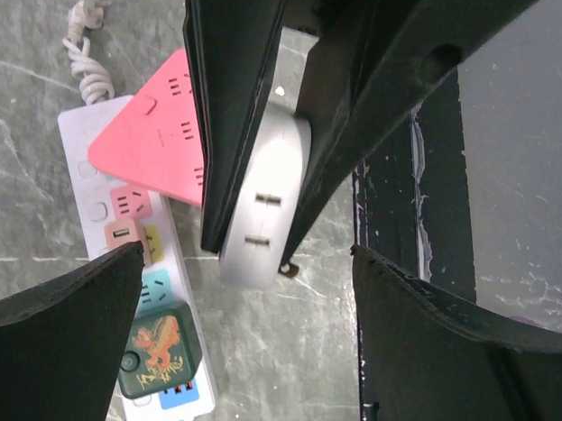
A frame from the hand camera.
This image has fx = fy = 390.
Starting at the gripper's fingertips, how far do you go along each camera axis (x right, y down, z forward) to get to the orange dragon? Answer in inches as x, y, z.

-2.8, 3.2, 5.5

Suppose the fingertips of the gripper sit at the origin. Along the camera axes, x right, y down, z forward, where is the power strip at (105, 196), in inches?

-5.5, -1.1, 8.2

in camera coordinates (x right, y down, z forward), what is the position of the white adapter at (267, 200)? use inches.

0.1, -0.1, 4.2

